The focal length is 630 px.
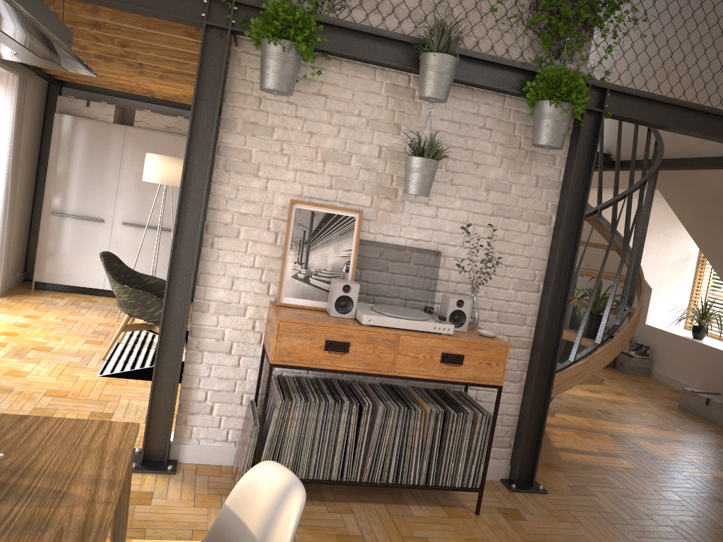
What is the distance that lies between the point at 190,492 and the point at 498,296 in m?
2.04

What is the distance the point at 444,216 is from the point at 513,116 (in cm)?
73

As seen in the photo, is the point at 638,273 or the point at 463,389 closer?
the point at 463,389

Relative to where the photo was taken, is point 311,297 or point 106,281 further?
point 106,281

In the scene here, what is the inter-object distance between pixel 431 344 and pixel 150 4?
225 cm

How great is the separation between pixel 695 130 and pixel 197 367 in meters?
3.37

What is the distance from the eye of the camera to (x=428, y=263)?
367cm

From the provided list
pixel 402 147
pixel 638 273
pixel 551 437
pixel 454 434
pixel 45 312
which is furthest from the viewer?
pixel 45 312

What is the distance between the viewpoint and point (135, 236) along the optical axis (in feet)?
23.8

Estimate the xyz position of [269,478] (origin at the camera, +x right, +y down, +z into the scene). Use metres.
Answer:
(-0.26, 0.65, 1.75)

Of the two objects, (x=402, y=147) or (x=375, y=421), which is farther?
(x=402, y=147)

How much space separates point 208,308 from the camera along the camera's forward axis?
3429 mm

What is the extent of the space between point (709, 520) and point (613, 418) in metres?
1.92

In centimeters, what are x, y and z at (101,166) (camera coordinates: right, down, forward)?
(-295, -89, 709)

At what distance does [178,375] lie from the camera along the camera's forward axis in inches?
131

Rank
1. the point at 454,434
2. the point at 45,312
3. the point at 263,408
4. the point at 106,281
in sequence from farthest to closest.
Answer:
the point at 106,281, the point at 45,312, the point at 454,434, the point at 263,408

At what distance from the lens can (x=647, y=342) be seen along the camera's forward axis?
8.08 m

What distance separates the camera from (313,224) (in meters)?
3.46

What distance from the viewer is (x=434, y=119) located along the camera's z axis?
3.61 meters

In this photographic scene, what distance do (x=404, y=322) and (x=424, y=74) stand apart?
1324mm

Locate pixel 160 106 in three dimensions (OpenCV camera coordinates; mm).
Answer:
(-2476, -1696, 7710)

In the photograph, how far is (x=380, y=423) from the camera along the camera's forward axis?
325cm

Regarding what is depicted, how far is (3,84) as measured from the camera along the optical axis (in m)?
6.17
